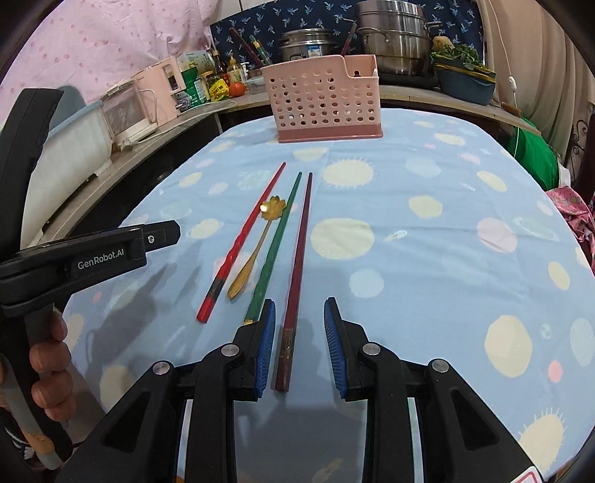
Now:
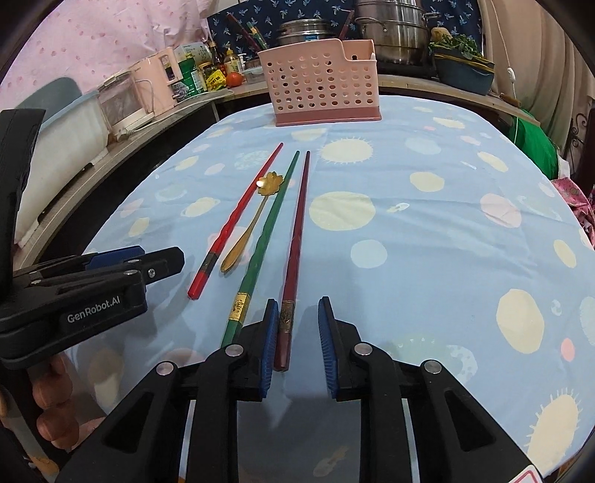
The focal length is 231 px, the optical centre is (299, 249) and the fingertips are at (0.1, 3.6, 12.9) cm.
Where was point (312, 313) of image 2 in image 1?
[311, 341]
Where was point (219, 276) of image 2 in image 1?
[226, 302]
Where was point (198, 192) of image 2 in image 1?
[203, 212]
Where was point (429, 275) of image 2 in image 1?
[423, 304]
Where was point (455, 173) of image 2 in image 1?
[454, 197]
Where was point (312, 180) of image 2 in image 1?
[314, 205]
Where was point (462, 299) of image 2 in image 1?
[452, 327]
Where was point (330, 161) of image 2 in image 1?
[332, 185]
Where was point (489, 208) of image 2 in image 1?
[485, 234]
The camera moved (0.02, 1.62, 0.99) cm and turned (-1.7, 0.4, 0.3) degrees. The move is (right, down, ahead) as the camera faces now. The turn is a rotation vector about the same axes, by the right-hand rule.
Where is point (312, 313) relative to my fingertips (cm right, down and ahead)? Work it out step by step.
Same point in image 1: (311, 341)
Lens distortion: too large to triangulate
Depth ≈ 12.8 cm
Right of the camera ≈ 0.8 cm
Down from the camera ≈ 3.7 cm
Offset = (right, down, depth) - fingertips = (0.8, 3.7, 12.8) - (0.1, 3.6, 12.9) = (0.7, 0.1, -0.1) cm
Between the fingers? yes
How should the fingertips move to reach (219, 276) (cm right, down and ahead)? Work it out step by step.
Same point in image 1: (226, 302)
Lens distortion: too large to triangulate
Depth ≈ 15.9 cm
Right of the camera ≈ -5.7 cm
Down from the camera ≈ 2.0 cm
Offset = (right, down, depth) - fingertips = (-5.7, 2.0, 15.9) - (0.1, 3.6, 12.9) = (-5.8, -1.6, 3.0) cm
Between the fingers? no
